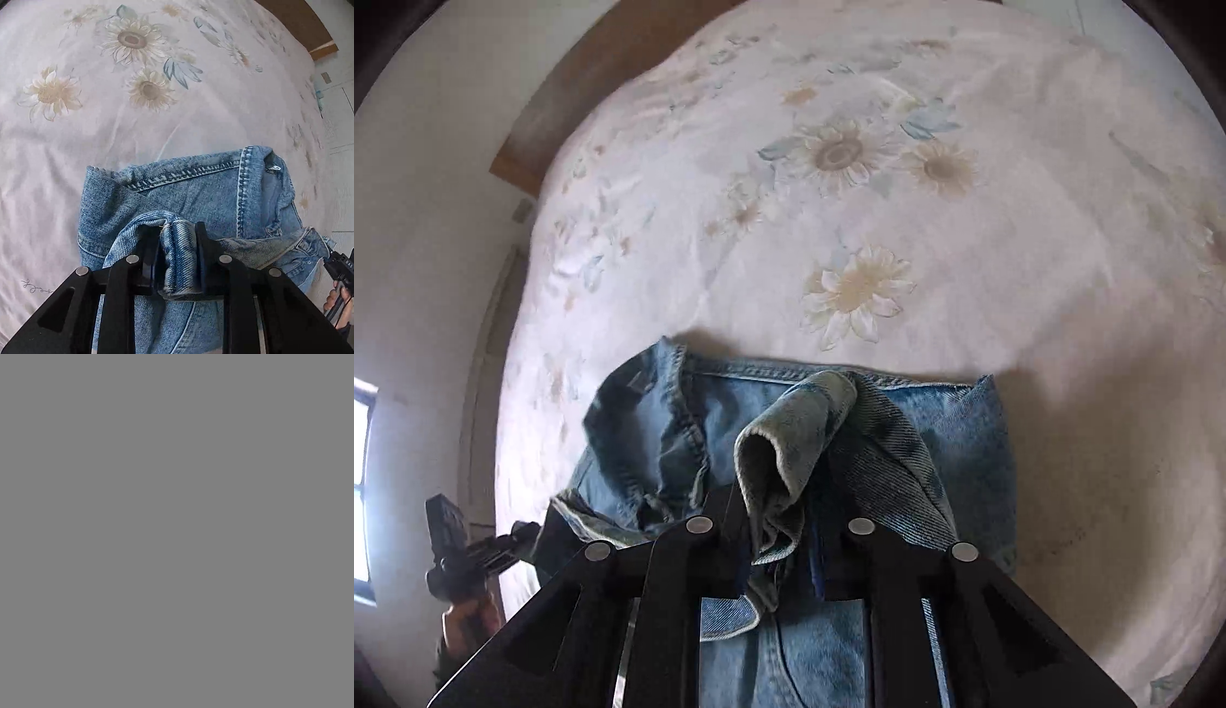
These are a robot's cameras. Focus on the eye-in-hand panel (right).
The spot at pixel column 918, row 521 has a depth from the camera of 13 cm.
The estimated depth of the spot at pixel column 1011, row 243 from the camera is 17 cm.
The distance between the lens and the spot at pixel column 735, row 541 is 7 cm.
